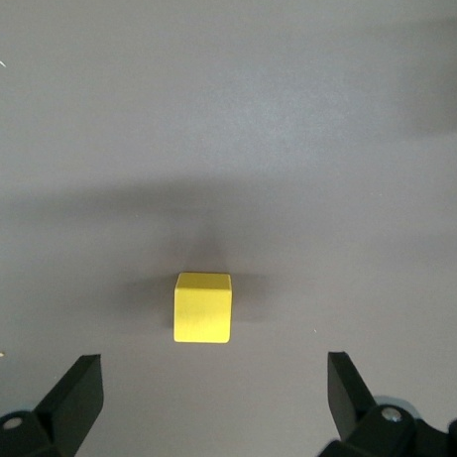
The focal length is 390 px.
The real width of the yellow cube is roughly 4.9 cm.
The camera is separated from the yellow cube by 33.5 cm.
